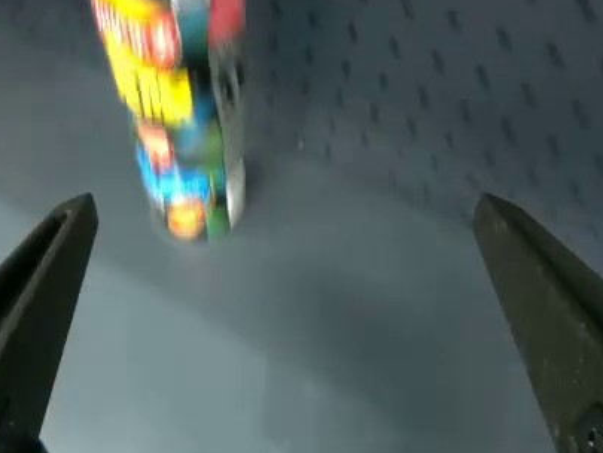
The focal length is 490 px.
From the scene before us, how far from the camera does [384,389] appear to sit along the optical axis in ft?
0.929

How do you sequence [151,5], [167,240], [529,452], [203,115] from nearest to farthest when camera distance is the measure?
[151,5], [203,115], [529,452], [167,240]

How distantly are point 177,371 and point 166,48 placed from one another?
0.570ft

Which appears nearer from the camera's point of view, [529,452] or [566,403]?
[566,403]

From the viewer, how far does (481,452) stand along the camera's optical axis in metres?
0.271

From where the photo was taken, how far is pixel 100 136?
0.367 metres

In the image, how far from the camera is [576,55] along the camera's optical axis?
247 mm

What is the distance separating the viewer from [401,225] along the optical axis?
35.0 cm

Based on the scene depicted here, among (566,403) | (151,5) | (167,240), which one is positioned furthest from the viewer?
(167,240)

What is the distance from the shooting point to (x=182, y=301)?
0.972ft

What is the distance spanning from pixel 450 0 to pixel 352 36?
58mm

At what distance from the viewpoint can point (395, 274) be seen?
1.071ft

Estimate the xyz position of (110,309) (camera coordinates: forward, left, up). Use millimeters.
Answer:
(287, 115, -51)

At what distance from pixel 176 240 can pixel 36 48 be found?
0.252 m

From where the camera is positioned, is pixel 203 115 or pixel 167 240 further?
pixel 167 240

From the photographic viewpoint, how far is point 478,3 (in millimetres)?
250

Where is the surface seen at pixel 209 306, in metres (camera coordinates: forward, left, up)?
(0.297, 0.056, -0.049)

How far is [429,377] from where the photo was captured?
0.290 m

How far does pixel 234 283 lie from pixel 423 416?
13.1 centimetres

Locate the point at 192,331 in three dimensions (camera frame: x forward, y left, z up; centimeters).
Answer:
(28.6, 6.4, -6.3)

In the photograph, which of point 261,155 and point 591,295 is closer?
point 591,295

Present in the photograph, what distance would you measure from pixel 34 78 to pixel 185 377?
0.295m

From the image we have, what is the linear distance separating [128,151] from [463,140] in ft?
0.766
